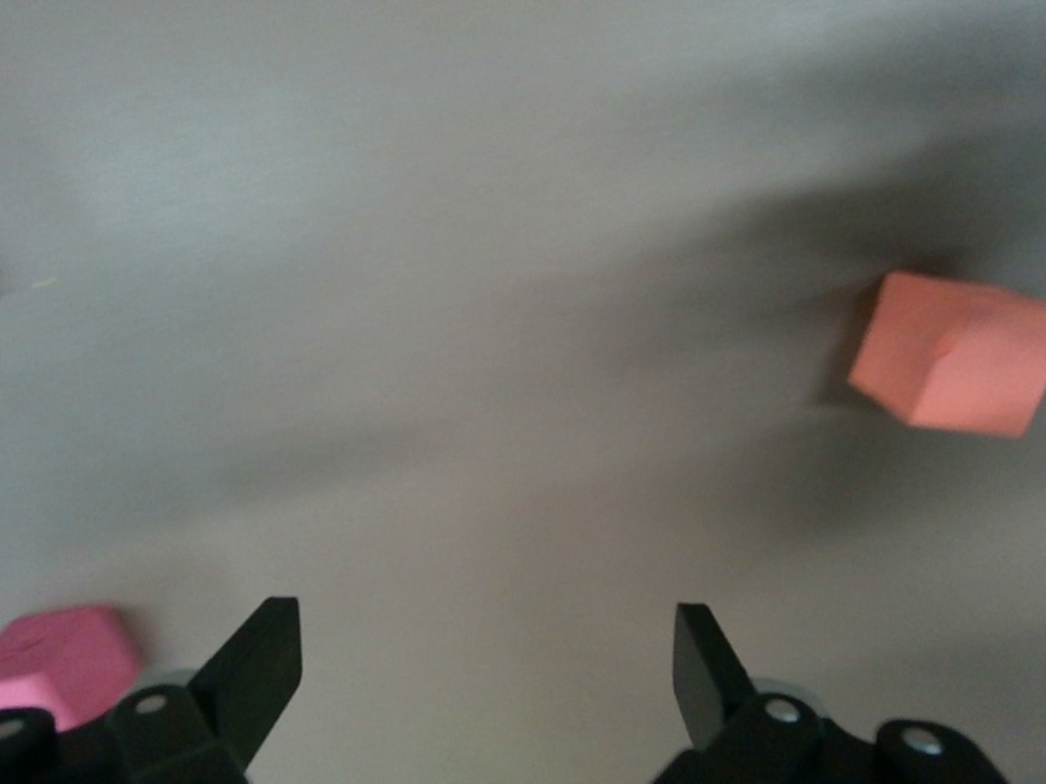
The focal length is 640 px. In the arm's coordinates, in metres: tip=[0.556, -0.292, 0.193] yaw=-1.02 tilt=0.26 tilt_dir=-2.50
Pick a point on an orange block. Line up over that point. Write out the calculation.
Orange block: pixel (953, 351)
Going straight down, the gripper lands at: (499, 389)
Offset right in the image ~ 0.210 m
Offset up in the image ~ 0.033 m
Image right, in the arm's axes = (cos(yaw), sin(yaw)) = (cos(-1.02), sin(-1.02)) = (0.523, -0.852)
Image up, in the arm's axes = (-sin(yaw), cos(yaw)) = (0.852, 0.523)
Move = offset right * image right + offset up * image up = 0.210 * (0.523, -0.852) + 0.033 * (0.852, 0.523) = (0.138, -0.162) m
New position = tip + move = (0.556, -0.292) + (0.138, -0.162) = (0.694, -0.454) m
Distance to move = sqrt(0.138**2 + (-0.162)**2) = 0.213 m
Lined up before moving (within 0.02 m)? 0.213 >= 0.02, so no
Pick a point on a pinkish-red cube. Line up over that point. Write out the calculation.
Pinkish-red cube: pixel (71, 662)
Going straight down, the gripper lands at: (499, 389)
Offset right in the image ~ -0.257 m
Offset up in the image ~ -0.153 m
Image right, in the arm's axes = (cos(yaw), sin(yaw)) = (cos(-1.02), sin(-1.02)) = (0.523, -0.852)
Image up, in the arm's axes = (-sin(yaw), cos(yaw)) = (0.852, 0.523)
Move = offset right * image right + offset up * image up = -0.257 * (0.523, -0.852) + (-0.153) * (0.852, 0.523) = (-0.265, 0.139) m
New position = tip + move = (0.556, -0.292) + (-0.265, 0.139) = (0.291, -0.153) m
Distance to move = sqrt((-0.265)**2 + 0.139**2) = 0.299 m
Lined up before moving (within 0.02 m)? 0.299 >= 0.02, so no
